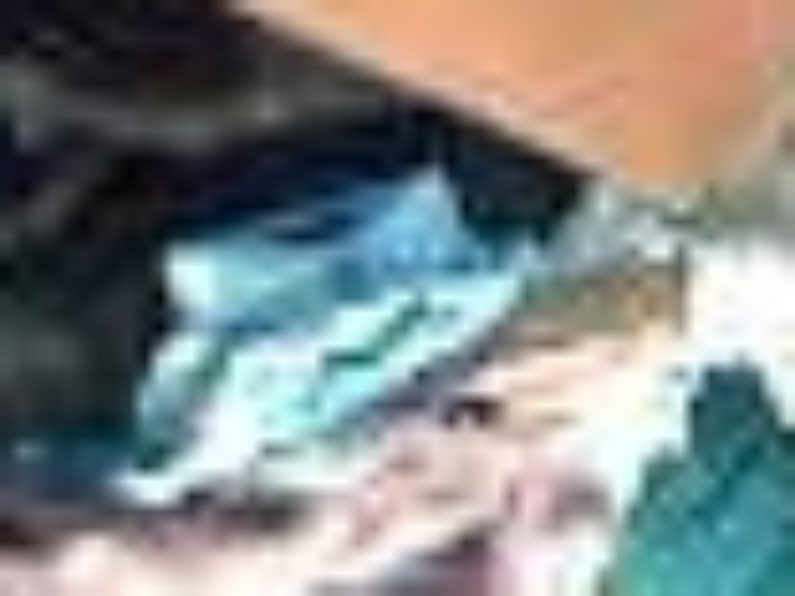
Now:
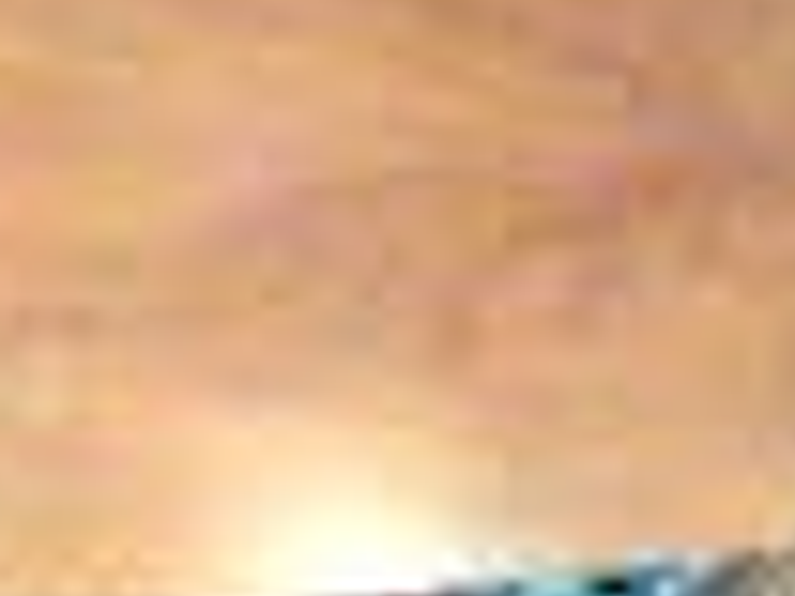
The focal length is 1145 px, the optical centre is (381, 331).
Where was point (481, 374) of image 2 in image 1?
out of view
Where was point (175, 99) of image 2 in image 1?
out of view
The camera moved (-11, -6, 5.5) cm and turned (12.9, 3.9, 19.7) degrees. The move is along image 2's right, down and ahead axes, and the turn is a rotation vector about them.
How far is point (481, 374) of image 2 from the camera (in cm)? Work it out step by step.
In image 1: out of view, so can't triangulate
Depth ≈ 23.6 cm
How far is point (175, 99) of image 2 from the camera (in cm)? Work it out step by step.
In image 1: out of view, so can't triangulate
Depth ≈ 17.2 cm
